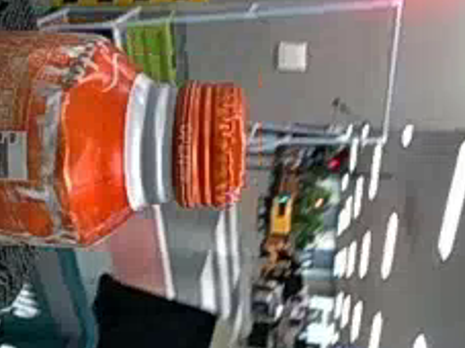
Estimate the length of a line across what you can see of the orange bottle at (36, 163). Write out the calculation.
Real size ~ 6.3 cm
Edge pixels: (34, 242), (40, 33)
Size in pixels = sqrt((40 - 34)**2 + (242 - 33)**2) = 209 px
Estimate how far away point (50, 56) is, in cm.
12.9
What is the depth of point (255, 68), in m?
2.126
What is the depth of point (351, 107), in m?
2.090
